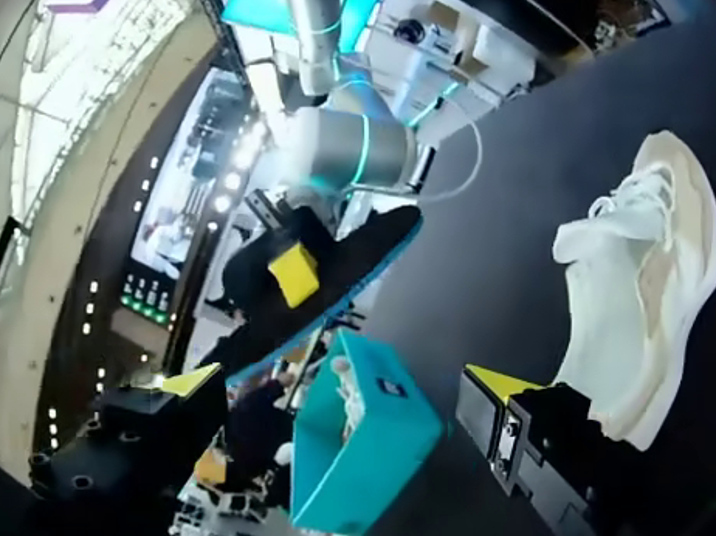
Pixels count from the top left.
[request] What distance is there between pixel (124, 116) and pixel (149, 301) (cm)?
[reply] Approximately 363.8 cm.
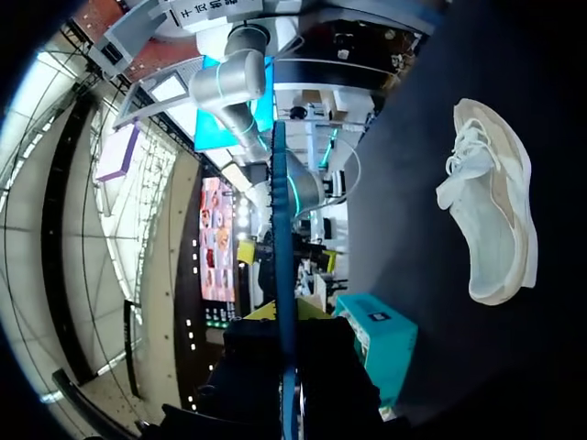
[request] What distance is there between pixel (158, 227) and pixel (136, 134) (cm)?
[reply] Approximately 386.1 cm.
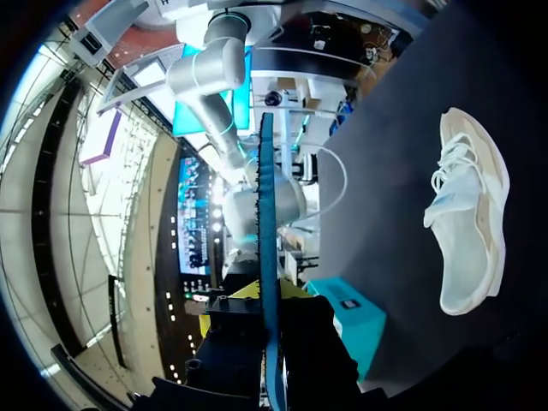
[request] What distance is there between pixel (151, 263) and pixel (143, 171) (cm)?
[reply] Approximately 286.5 cm.
